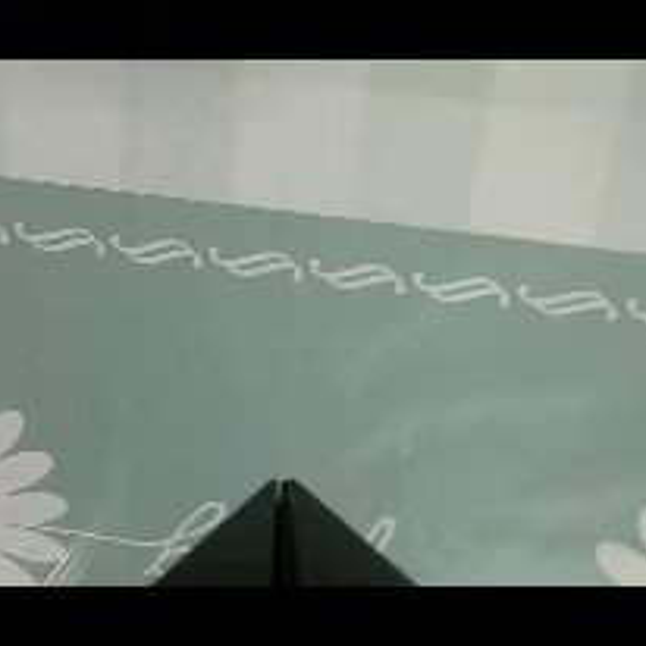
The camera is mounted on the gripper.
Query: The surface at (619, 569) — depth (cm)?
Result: Around 28.8 cm
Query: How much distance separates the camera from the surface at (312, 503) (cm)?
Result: Around 17.4 cm
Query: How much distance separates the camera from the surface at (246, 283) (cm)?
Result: Around 26.6 cm
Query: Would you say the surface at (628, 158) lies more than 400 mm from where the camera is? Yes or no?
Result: No
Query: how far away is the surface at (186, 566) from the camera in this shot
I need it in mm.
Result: Around 134 mm
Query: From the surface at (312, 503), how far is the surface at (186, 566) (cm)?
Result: Around 4.6 cm
